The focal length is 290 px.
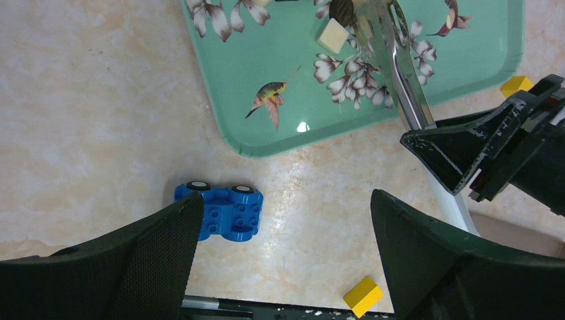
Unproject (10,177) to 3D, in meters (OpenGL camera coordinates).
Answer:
(-0.252, -0.016, -0.260)

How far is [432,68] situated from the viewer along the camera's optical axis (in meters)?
0.383

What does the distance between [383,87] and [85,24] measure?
32.3 centimetres

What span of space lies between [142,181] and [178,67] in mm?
123

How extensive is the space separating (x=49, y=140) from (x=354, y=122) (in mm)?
319

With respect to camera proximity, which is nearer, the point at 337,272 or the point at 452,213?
the point at 452,213

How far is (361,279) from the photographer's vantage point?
1.399 feet

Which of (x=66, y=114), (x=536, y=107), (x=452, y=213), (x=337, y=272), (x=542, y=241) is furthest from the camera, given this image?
(x=542, y=241)

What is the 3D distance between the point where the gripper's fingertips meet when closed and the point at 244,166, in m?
0.189

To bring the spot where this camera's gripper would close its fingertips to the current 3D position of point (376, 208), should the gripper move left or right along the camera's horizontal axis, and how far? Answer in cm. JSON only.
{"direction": "right", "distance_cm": 4.3}

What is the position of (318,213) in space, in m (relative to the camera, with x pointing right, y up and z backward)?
(0.041, -0.070, -0.378)

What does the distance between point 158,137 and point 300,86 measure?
16.2 cm

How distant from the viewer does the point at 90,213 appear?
288mm

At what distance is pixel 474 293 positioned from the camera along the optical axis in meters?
0.067

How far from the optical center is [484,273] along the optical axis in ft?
0.207

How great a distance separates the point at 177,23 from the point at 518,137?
310 mm

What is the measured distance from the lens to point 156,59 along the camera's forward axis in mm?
278

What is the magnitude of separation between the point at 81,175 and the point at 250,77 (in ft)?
0.634

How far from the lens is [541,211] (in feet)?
1.775

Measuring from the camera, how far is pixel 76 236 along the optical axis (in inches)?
11.33

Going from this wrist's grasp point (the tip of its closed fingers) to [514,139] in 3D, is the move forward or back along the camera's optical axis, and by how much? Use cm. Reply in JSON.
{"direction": "forward", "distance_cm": 6.6}

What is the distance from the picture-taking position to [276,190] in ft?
1.150

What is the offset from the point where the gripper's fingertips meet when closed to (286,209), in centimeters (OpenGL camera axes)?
(-0.1, -4.2, -21.1)

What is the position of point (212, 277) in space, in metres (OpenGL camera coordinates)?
(-0.091, -0.141, -0.347)

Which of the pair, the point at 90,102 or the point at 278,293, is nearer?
the point at 90,102

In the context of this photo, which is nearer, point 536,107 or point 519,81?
point 536,107

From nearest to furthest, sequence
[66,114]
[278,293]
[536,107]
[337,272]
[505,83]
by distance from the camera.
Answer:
[536,107] < [66,114] < [278,293] < [337,272] < [505,83]
